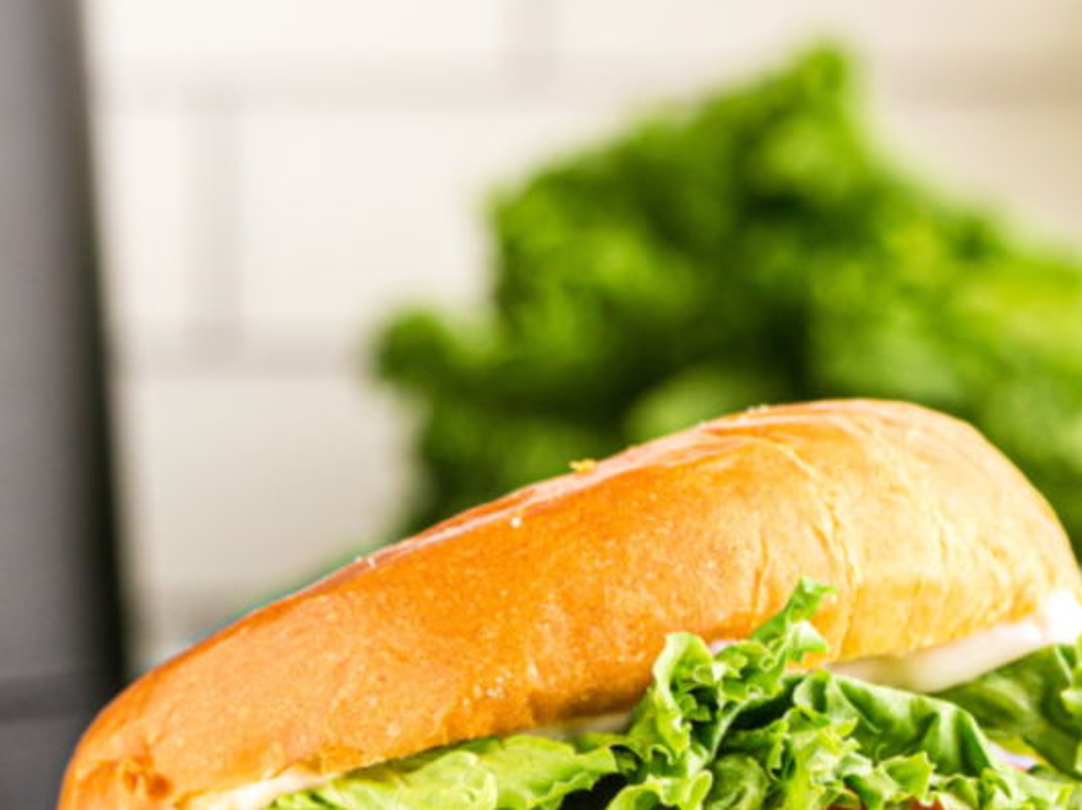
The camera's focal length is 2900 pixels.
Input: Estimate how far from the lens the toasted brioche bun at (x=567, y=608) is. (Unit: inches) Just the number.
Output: 12.0
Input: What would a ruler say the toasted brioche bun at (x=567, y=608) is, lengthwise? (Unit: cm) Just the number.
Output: 10.6
